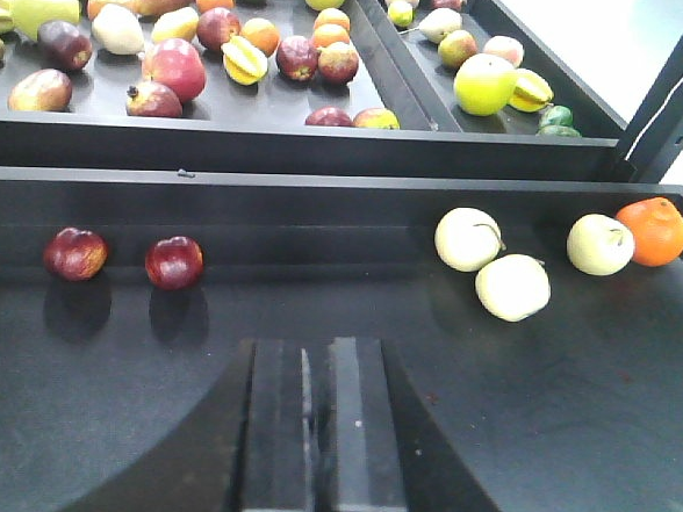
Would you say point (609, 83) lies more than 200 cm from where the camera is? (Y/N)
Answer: N
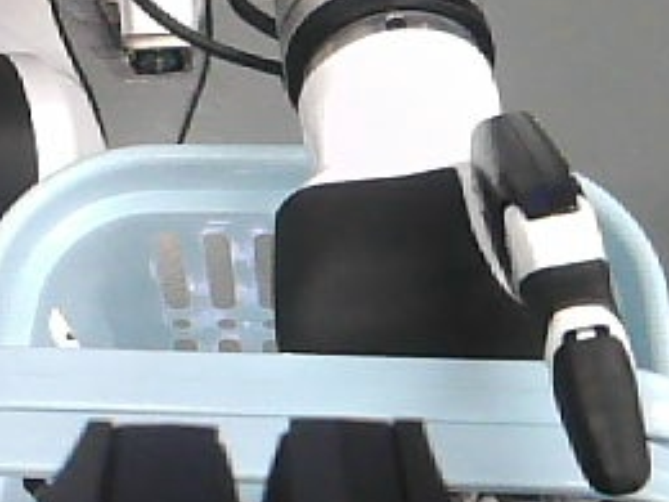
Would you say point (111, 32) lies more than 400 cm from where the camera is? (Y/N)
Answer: N
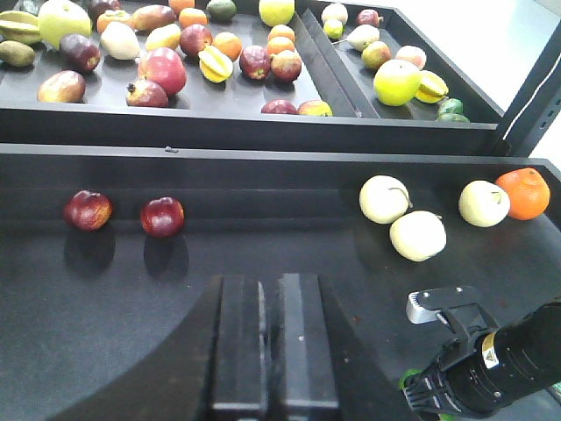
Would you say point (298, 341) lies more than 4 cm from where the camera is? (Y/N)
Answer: Y
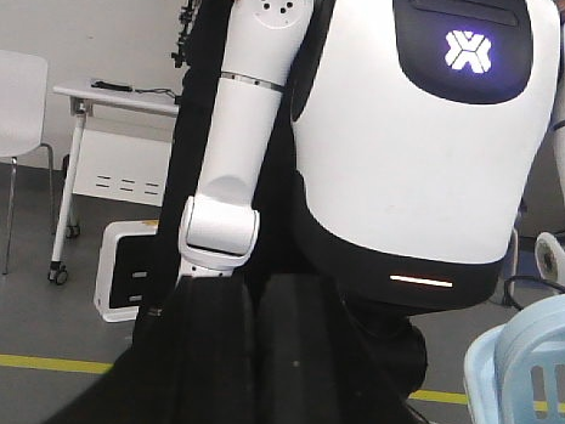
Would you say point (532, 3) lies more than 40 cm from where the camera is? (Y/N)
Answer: Y
